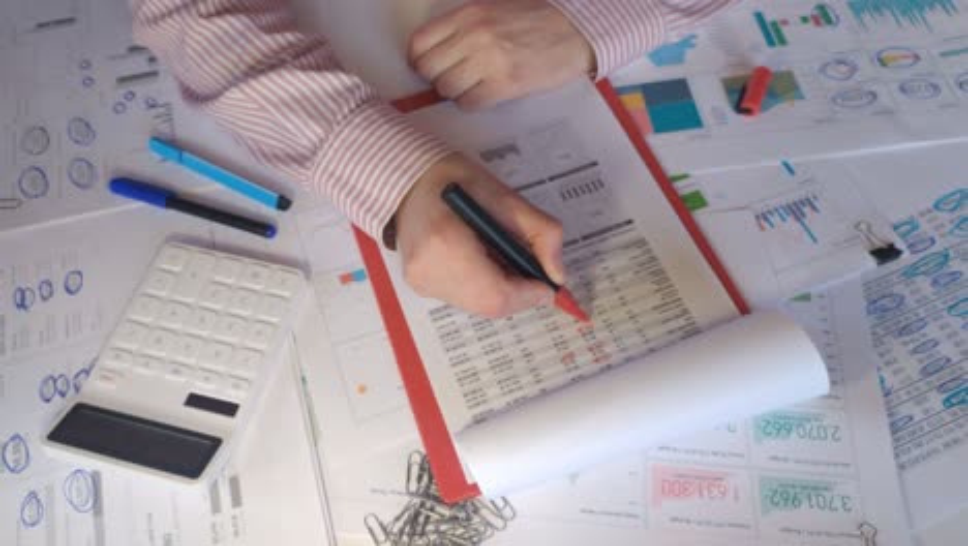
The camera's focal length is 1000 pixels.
<question>Let's figure out how wide the white calculator at (185, 365) is. Use a full sentence.</question>
<answer>The width across the white calculator at (185, 365) works out to 11.5 cm.</answer>
<question>Please report the distance between the lens and the white calculator at (185, 365). Use a full sentence.</question>
<answer>In camera coordinates, the white calculator at (185, 365) has a depth of 70.6 cm.</answer>
<question>Is the width of the red clipboard at (408, 346) above 15 cm?</question>
<answer>yes</answer>
<question>how long the blue pen cap at (141, 191) in real life
Use a full sentence.</question>
<answer>The actual length of the blue pen cap at (141, 191) is close to 5.0 cm.</answer>
